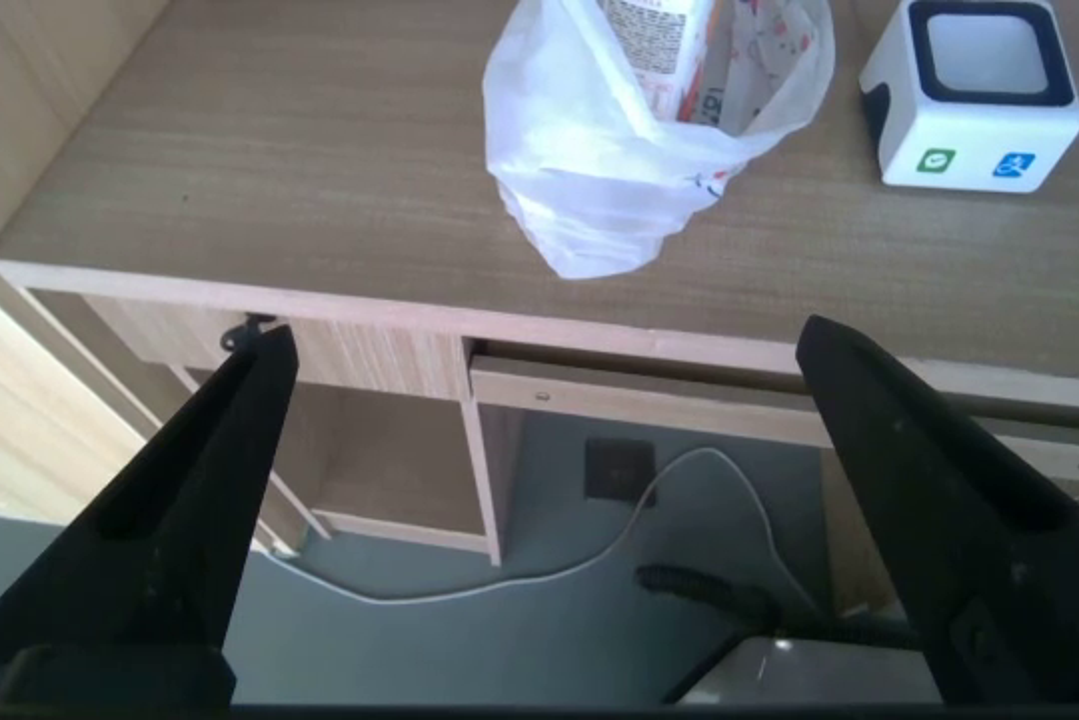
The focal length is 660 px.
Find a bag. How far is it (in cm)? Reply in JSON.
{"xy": [646, 121], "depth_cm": 30.1}
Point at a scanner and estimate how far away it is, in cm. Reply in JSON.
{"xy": [964, 91], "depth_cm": 39.4}
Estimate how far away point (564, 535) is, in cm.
105.1
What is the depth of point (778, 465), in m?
1.091
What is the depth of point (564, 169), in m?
0.333
